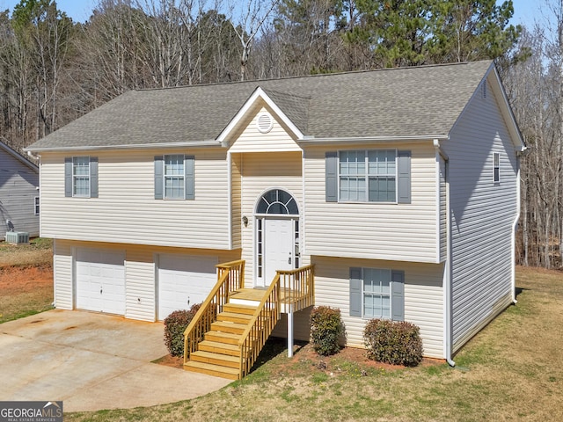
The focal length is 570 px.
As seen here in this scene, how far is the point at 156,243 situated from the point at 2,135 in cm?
5020

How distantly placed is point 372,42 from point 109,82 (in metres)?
19.7

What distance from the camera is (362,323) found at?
632 inches

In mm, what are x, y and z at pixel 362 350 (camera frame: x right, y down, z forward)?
(2266, 3882, 15953)

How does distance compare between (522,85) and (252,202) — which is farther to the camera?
(522,85)

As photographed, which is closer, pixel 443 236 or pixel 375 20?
pixel 443 236

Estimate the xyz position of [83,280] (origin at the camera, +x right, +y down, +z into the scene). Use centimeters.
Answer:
(-748, 260, 2159)

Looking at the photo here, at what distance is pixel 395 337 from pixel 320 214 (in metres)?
3.81

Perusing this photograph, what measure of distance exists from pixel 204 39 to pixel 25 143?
2575 centimetres

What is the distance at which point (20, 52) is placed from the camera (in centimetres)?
5538

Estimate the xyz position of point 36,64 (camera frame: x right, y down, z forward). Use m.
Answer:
(-23.80, -14.23, 55.66)

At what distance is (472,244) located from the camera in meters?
17.3

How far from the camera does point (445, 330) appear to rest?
15.0 metres

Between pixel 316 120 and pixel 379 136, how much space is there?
2.83 metres

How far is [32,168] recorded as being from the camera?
39031 millimetres

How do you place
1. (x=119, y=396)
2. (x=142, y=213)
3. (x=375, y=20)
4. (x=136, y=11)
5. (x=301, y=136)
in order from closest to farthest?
(x=119, y=396), (x=301, y=136), (x=142, y=213), (x=375, y=20), (x=136, y=11)

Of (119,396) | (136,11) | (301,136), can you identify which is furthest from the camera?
(136,11)

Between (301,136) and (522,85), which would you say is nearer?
(301,136)

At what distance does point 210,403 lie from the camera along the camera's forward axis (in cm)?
1248

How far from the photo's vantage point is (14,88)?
58.7 metres

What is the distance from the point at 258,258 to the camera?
17984 millimetres

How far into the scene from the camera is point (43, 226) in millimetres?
21219

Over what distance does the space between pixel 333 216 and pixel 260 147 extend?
10.1 ft
